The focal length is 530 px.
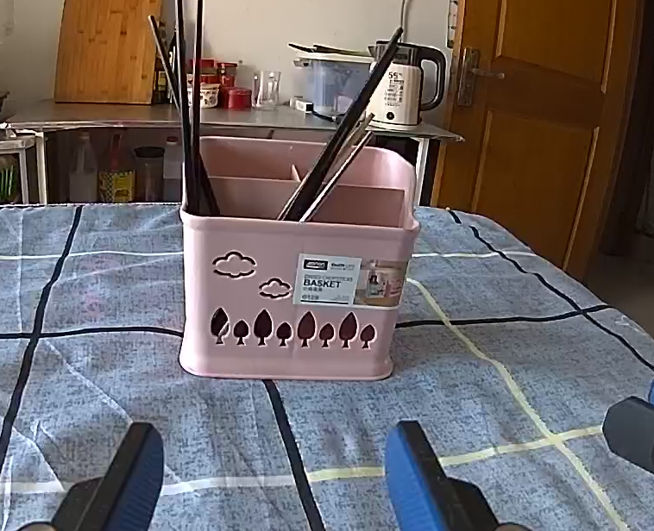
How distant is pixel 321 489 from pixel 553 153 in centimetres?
170.4

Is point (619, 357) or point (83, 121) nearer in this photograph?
point (619, 357)

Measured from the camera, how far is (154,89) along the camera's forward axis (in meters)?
1.474

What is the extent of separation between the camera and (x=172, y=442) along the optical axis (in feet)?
0.883

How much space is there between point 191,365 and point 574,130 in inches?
68.08

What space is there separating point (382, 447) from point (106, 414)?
0.524 ft

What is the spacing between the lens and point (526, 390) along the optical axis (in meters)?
0.353

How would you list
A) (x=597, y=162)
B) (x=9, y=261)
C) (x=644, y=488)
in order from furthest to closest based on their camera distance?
(x=597, y=162), (x=9, y=261), (x=644, y=488)

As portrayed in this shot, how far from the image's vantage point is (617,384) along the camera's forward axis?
369 millimetres

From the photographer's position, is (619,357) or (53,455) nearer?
(53,455)

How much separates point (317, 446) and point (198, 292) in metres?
0.118

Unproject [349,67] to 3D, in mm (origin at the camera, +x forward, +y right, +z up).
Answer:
(1481, 75, 578)

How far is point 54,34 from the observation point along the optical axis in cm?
137.7

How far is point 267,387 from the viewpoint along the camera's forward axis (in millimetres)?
329

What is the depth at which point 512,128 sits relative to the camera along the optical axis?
62.63 inches

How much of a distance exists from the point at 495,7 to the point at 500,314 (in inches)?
51.13

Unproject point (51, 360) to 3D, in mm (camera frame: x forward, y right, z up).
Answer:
(316, -182, -62)

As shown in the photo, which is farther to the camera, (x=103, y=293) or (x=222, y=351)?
(x=103, y=293)

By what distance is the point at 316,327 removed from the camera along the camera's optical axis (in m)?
0.340

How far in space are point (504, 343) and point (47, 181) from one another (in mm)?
1149

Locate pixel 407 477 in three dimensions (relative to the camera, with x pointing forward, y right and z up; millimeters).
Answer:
(102, 17, -43)

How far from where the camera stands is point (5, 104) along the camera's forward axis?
139.7cm

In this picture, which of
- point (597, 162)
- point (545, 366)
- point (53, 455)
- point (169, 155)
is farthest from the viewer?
point (597, 162)
